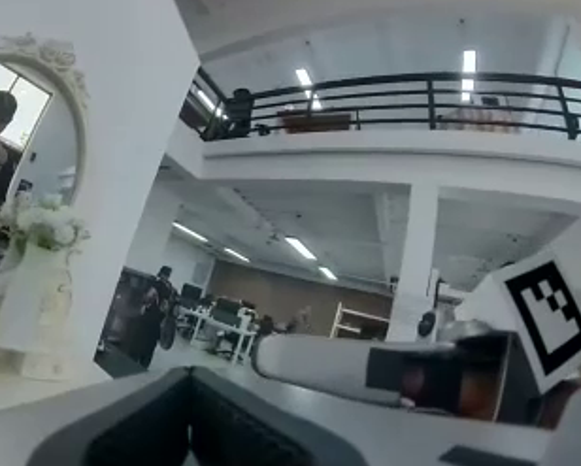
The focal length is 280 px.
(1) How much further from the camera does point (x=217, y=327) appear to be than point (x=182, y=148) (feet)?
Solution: ~8.6 feet
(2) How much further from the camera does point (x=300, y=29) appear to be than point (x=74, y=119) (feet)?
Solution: ~9.8 feet
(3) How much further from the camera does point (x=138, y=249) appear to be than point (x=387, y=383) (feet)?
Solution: ~11.7 feet
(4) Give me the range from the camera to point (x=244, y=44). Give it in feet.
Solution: ~12.8 feet
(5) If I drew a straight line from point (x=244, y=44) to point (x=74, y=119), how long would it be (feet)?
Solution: ~13.7 feet
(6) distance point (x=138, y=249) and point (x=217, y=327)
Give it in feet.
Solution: ~8.1 feet
